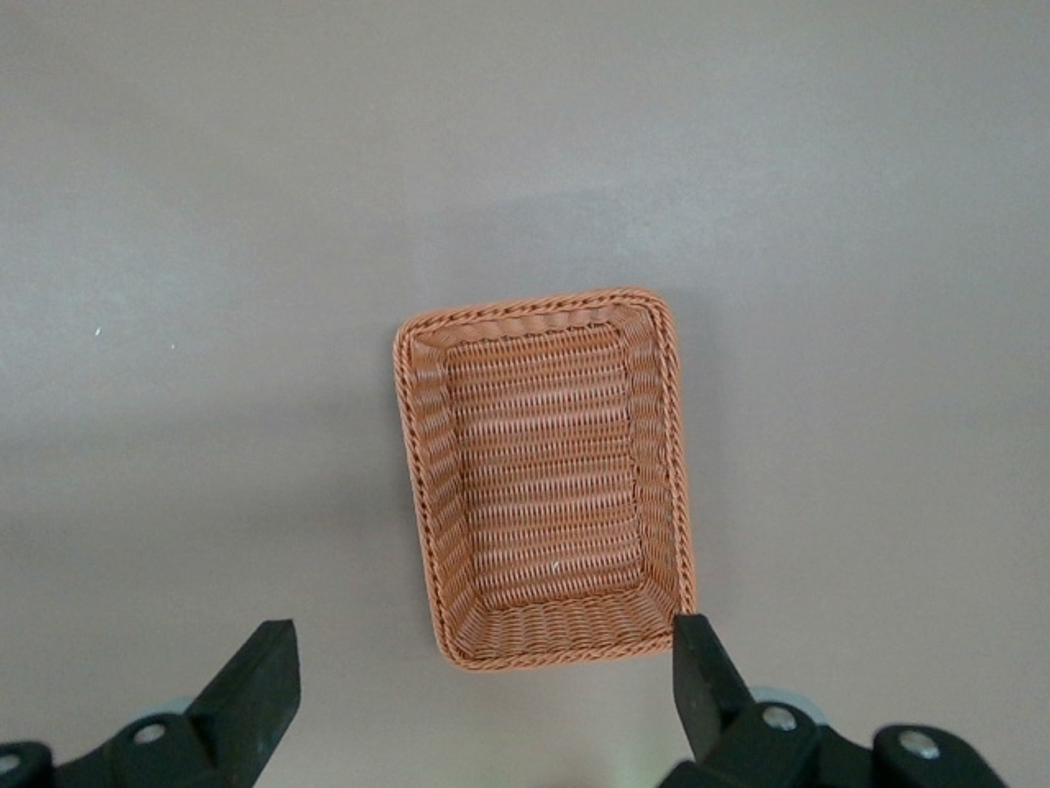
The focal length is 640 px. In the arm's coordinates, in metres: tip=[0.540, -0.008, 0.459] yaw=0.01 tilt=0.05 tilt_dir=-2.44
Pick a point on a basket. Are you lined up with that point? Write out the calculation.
Basket: at (542, 417)
Spot straight below the gripper: (531, 392)
Offset right in the picture ≈ 0.010 m
Offset up in the picture ≈ -0.023 m
Picture right, in the arm's axes = (cos(yaw), sin(yaw)) = (cos(0.01), sin(0.01)) = (1.000, 0.010)
Picture up, in the arm's axes = (-sin(yaw), cos(yaw)) = (-0.010, 1.000)
Move = offset right × picture right + offset up × picture up = 0.010 × (1.000, 0.010) + (-0.023) × (-0.010, 1.000) = (0.010, -0.023) m
Goal = tip + move = (0.540, -0.008) + (0.010, -0.023) = (0.550, -0.031) m
Length of the move = √(0.010² + (-0.023)²) = 0.025 m
Lined up (within 0.02 m)? 0.025 ≥ 0.02, so no
